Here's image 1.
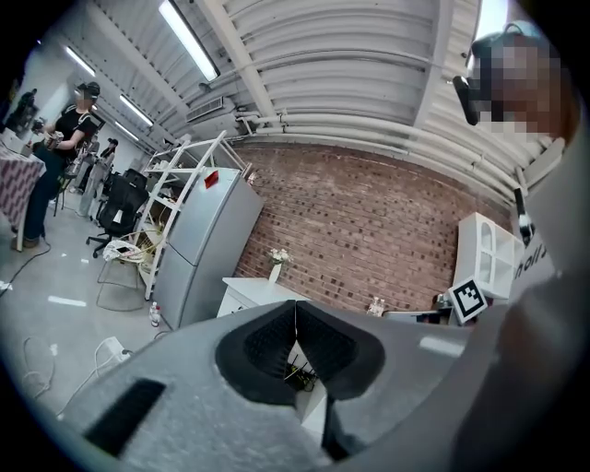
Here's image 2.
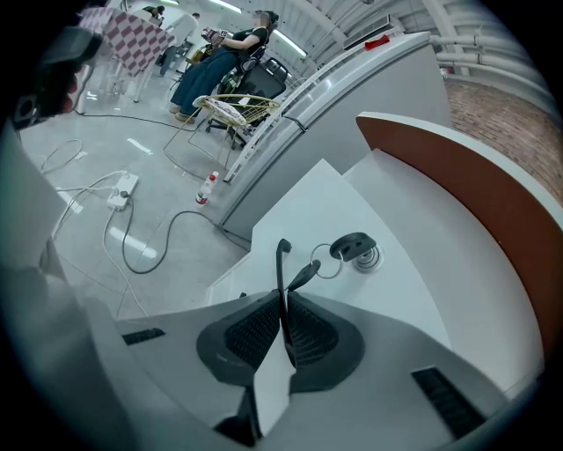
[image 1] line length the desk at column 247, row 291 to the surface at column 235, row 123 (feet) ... 8.0
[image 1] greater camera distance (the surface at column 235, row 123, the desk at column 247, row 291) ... surface at column 235, row 123
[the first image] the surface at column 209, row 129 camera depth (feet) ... 6.7
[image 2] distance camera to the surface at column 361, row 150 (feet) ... 1.6
